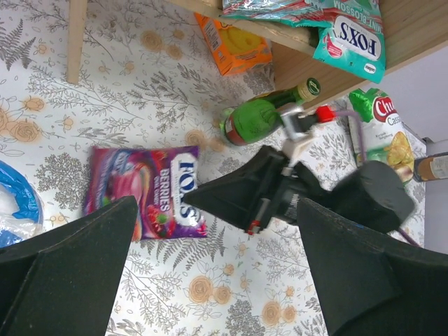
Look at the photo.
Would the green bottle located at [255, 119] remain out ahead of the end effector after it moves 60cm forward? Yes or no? No
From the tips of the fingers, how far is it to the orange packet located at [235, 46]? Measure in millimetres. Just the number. 423
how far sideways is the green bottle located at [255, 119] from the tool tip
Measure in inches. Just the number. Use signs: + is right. +2.2
